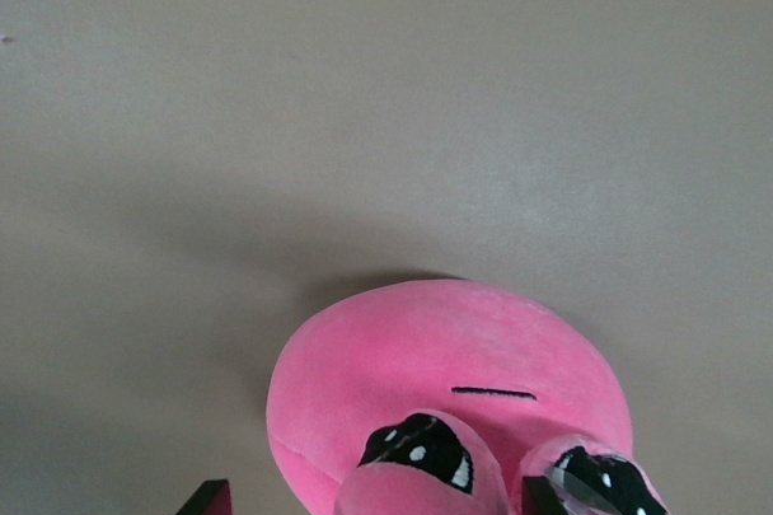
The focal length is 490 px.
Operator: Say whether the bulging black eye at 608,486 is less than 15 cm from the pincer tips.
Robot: Yes
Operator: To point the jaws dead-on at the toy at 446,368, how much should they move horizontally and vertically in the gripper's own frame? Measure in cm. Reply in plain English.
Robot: Aligning the claw with the toy at 446,368 in the tool frame takes 2.7 cm right and 2.9 cm up.
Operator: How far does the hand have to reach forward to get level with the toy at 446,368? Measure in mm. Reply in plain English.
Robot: The approach depth from the fingertips to the toy at 446,368 is about 44 mm.
